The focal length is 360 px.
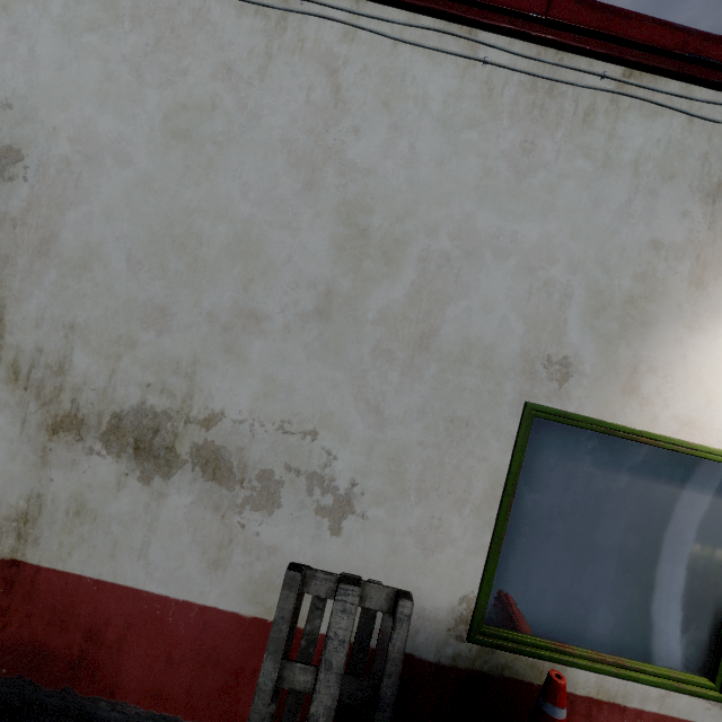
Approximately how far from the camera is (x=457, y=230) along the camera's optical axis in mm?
2330

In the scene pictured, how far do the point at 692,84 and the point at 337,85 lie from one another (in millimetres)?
2297

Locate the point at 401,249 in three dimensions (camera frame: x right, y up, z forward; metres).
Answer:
(0.26, 0.72, 2.33)

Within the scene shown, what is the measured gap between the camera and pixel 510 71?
2.33 metres

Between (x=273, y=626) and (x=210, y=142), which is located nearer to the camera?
(x=273, y=626)

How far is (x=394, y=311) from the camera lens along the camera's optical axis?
2326mm

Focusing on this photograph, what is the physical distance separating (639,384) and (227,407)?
2.67m

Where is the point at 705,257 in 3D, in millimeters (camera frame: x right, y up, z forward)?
(2241, 671, 2348)

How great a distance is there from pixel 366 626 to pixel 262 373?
67.5 inches

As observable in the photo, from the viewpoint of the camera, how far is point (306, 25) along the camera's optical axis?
2.32m

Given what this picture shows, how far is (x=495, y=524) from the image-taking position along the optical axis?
2.31 metres

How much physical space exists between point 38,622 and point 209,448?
1545mm

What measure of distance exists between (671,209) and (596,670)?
3.01 metres

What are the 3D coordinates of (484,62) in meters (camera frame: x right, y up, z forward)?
(0.79, 1.91, 2.32)

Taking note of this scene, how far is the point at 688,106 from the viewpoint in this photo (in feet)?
7.70

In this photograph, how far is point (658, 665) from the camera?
2.40 metres

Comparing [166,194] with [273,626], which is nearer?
[273,626]

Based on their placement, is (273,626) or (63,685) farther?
(63,685)

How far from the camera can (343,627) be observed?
7.02 ft

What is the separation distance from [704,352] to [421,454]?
1.96 metres

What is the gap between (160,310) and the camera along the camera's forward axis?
7.58 ft
